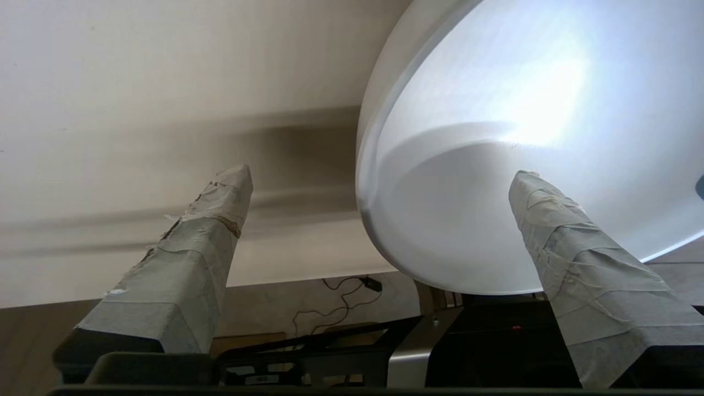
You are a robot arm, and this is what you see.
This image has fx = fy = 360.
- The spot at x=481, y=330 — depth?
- About 0.460 m.
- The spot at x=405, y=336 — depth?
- About 0.458 m.
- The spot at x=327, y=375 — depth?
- About 0.446 m.
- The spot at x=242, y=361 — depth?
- About 0.434 m.
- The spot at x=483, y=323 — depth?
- About 0.467 m.
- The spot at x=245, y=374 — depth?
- About 0.435 m.
